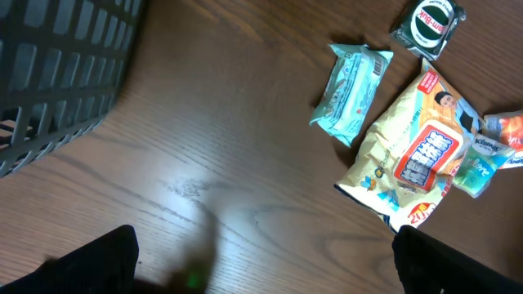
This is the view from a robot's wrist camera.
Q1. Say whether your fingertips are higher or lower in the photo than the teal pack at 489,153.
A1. lower

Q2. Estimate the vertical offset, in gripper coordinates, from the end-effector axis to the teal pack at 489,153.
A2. 8.0 centimetres down

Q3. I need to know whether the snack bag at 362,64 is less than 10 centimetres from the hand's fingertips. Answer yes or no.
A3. no

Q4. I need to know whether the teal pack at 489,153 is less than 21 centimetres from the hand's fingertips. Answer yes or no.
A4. no

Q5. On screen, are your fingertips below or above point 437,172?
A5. below

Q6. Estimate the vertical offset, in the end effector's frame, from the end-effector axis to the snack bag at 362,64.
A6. 2.5 centimetres up

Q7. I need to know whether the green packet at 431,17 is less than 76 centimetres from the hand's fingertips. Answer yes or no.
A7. yes

